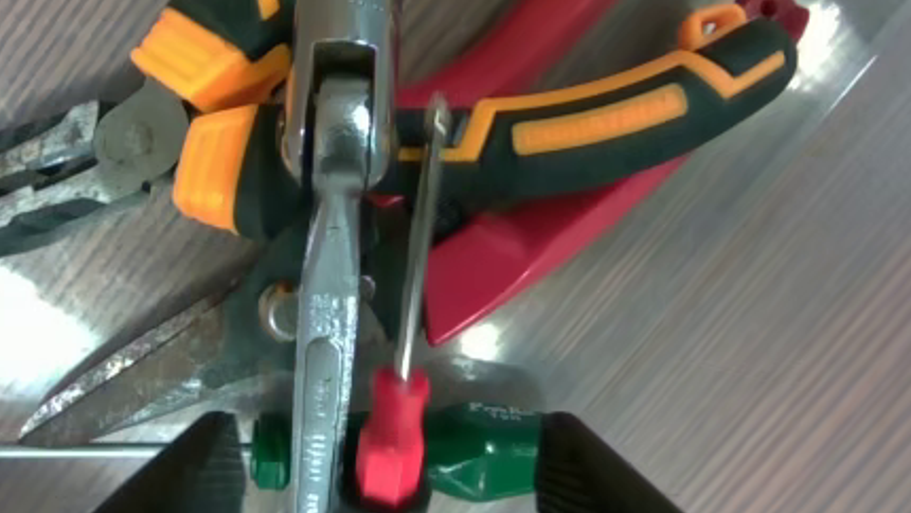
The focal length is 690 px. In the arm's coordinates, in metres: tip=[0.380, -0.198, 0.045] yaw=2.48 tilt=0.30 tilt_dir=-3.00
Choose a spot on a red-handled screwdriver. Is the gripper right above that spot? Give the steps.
Red-handled screwdriver: at (390, 446)
Where the gripper would land: (365, 374)
Offset right in the image ≈ 0.005 m
Offset up in the image ≈ -0.015 m
Image right, in the arm's axes = (cos(yaw), sin(yaw)) = (cos(2.48), sin(2.48)) = (-0.789, 0.614)
Image up, in the arm's axes = (-sin(yaw), cos(yaw)) = (-0.614, -0.789)
Move = offset right × image right + offset up × image up = 0.005 × (-0.789, 0.614) + (-0.015) × (-0.614, -0.789) = (0.005, 0.015) m
Target = tip + move = (0.380, -0.198) + (0.005, 0.015) = (0.385, -0.183) m
Length of the move = √(0.005² + 0.015²) = 0.016 m
Lined up (within 0.02 m)? 0.016 < 0.02, so yes
